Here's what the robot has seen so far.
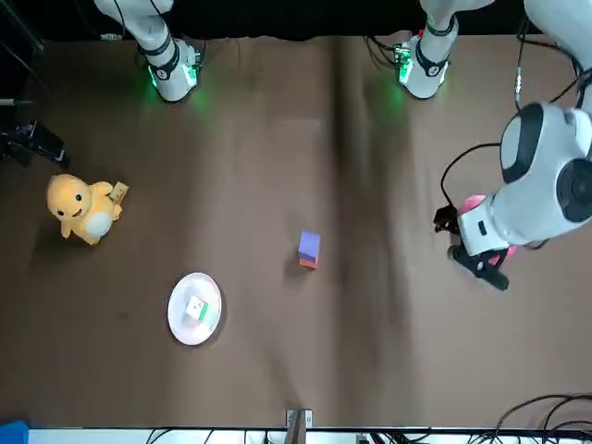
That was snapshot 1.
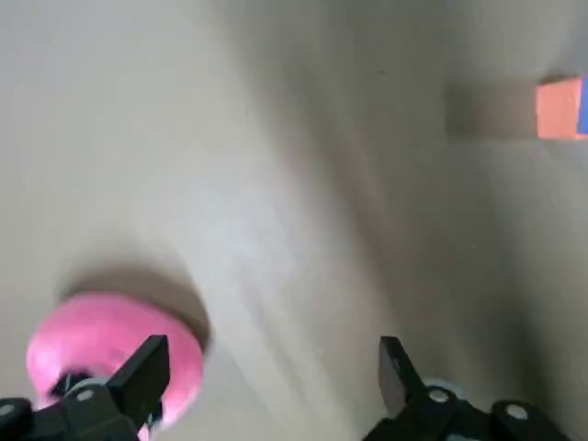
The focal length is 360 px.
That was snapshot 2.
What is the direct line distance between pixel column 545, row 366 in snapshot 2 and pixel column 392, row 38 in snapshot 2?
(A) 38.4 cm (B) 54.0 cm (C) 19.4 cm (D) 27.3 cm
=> B
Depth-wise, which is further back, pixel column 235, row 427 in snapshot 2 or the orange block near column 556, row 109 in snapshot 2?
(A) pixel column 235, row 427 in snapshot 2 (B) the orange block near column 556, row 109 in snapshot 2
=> A
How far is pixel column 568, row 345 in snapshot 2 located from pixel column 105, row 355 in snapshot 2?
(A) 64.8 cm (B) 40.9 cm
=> A
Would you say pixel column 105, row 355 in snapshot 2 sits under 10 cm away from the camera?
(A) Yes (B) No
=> B
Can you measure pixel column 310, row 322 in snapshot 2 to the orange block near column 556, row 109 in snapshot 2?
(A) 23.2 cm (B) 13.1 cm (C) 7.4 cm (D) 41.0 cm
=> D
